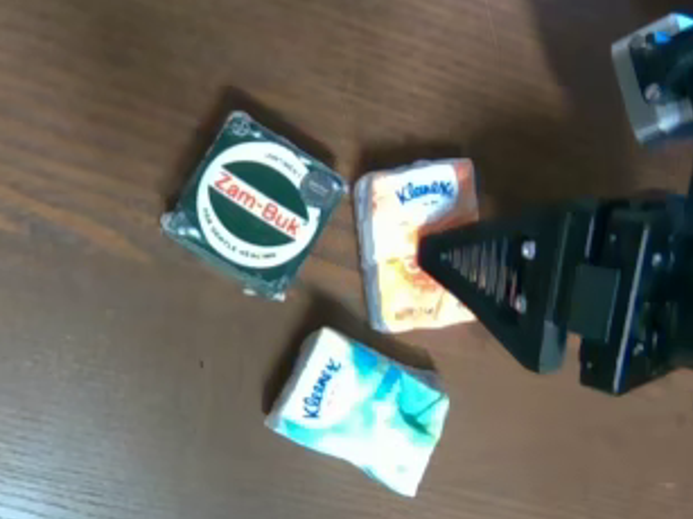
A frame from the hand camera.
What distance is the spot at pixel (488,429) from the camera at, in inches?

15.1 in

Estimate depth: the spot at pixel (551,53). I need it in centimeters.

40.4 cm

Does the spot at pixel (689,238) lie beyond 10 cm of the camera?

yep

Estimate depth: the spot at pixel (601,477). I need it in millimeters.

402 mm

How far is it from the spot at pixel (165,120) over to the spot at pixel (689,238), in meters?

0.217 m

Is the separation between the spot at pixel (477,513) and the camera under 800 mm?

yep

